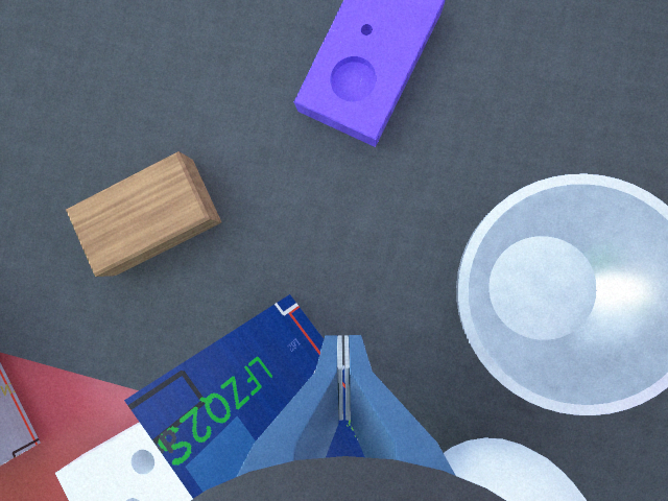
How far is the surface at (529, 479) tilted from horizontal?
approx. 63 deg
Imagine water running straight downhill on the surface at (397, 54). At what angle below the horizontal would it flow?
approx. 0 deg
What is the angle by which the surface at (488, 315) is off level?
approx. 48 deg
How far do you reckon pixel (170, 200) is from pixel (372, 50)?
approx. 0.115 metres
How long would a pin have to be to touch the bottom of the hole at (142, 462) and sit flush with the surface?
approx. 0.012 metres
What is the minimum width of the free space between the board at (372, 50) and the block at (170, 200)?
approx. 0.058 metres
